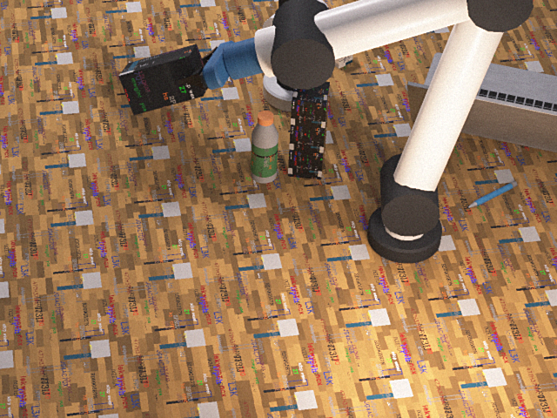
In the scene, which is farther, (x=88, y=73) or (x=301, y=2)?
(x=88, y=73)

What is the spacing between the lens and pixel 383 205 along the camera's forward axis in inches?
102.80

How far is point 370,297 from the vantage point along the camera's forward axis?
2619 millimetres

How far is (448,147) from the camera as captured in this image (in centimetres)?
253.1

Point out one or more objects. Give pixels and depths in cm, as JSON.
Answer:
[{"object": "box", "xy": [308, 131], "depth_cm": 276.1}, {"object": "bottle", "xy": [264, 149], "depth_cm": 276.8}]

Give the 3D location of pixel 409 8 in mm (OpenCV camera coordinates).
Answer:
(207, -317, 2333)

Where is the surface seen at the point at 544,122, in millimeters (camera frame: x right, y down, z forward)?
(499, -162, 2769)

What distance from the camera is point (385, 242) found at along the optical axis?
2.671 m

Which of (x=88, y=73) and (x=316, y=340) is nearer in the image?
(x=316, y=340)

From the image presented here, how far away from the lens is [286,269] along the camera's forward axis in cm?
266.2

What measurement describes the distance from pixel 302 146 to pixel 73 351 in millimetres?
603

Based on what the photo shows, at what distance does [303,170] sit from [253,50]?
467 millimetres

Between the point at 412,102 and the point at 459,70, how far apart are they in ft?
1.461

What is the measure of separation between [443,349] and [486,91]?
712mm

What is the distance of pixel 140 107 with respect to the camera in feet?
8.141

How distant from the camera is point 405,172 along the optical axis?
8.477 feet

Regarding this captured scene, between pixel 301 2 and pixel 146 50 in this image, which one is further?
pixel 146 50

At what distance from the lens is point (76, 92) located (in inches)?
118.43
